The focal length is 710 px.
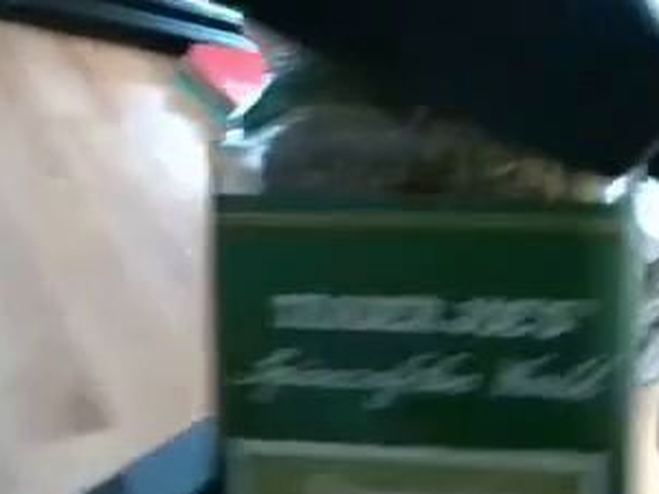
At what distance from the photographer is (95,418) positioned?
11.31 inches

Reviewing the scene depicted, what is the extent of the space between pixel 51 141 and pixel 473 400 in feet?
1.357

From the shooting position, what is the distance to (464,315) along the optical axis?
6.4 cm

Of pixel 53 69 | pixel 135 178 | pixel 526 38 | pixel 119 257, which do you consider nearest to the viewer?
pixel 526 38

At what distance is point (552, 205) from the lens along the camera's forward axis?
0.059m

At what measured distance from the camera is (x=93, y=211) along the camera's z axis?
1.298 feet

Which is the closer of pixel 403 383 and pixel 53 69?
pixel 403 383

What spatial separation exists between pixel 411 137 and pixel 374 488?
33 millimetres

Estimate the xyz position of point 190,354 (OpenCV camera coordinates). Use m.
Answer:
(-0.063, 0.050, 0.337)

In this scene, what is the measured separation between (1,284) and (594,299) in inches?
12.28

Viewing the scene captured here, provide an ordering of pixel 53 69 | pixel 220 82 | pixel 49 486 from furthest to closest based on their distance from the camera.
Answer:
pixel 220 82
pixel 53 69
pixel 49 486

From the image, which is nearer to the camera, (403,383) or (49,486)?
(403,383)

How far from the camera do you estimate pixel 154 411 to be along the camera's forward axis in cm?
30.2

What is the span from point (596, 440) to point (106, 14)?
0.565 metres

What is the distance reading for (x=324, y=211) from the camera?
6.6cm

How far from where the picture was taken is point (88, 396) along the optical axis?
295 millimetres

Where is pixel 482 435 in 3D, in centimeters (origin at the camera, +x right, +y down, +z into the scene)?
(1.4, 1.8, 6.5)

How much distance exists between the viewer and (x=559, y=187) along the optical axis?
0.196ft

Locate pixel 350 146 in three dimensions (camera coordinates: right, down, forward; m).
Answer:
(0.002, -0.009, 0.064)

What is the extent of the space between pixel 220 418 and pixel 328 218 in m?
0.023

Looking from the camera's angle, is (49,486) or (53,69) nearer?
(49,486)

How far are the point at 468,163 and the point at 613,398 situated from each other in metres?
0.025

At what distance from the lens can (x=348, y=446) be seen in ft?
0.224
